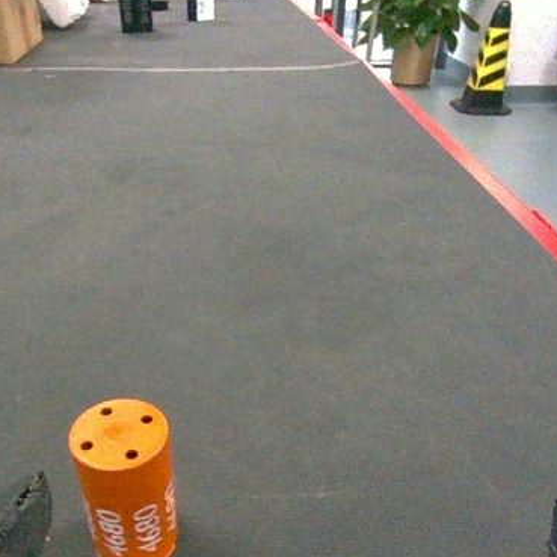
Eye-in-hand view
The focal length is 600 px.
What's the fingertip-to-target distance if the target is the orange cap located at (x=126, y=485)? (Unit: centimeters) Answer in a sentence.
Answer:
The orange cap located at (x=126, y=485) is located 17.4 cm from the end effector's fingertips.
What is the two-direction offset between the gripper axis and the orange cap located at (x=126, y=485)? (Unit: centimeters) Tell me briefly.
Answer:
Go 5.4 cm left and 11.2 cm down.
